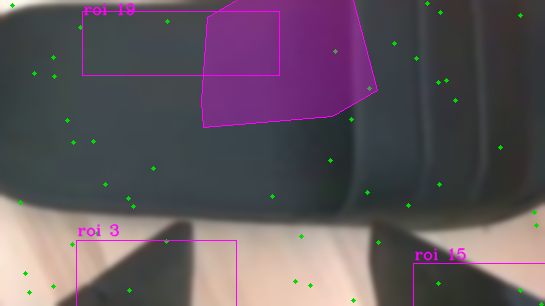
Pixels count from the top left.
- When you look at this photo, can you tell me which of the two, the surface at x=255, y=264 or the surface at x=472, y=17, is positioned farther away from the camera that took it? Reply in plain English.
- It would be the surface at x=255, y=264.
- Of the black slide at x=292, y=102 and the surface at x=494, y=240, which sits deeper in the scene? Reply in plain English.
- That's the surface at x=494, y=240.
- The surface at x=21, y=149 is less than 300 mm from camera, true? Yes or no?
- yes
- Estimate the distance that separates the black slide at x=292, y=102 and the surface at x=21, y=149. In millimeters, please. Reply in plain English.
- It comes to 102 mm.
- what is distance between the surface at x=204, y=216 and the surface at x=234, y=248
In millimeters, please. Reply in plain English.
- My estimate is 32 mm.
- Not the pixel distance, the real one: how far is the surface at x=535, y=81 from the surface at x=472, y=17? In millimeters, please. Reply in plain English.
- 52 mm
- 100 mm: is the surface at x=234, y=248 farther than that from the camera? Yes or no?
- yes
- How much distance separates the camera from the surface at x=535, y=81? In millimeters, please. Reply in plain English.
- It's 207 mm away.
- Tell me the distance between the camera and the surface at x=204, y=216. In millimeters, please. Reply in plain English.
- 188 mm.
